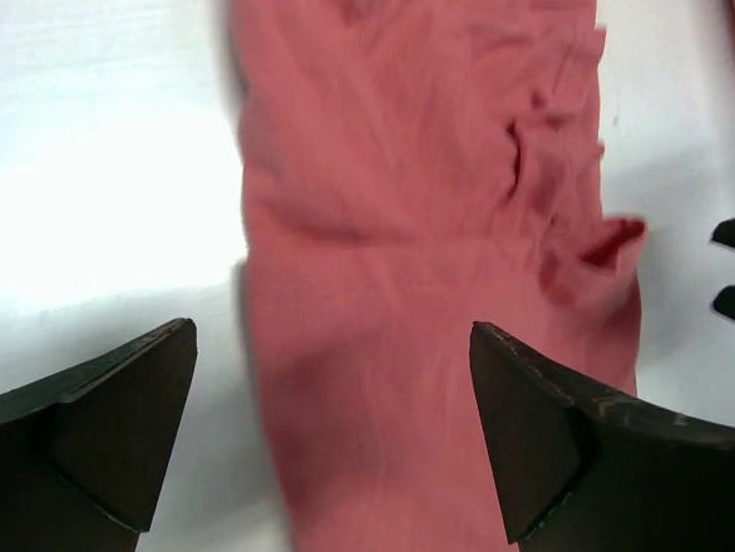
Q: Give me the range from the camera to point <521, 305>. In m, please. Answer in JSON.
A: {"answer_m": 0.296}
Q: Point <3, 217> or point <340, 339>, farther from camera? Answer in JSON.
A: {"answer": "point <340, 339>"}
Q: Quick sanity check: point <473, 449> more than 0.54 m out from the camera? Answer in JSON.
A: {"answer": false}
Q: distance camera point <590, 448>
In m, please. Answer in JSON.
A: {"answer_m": 0.076}
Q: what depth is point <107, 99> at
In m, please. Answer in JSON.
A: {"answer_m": 0.208}
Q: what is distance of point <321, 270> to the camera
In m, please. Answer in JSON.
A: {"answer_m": 0.245}
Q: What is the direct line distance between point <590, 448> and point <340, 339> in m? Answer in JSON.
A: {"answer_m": 0.182}
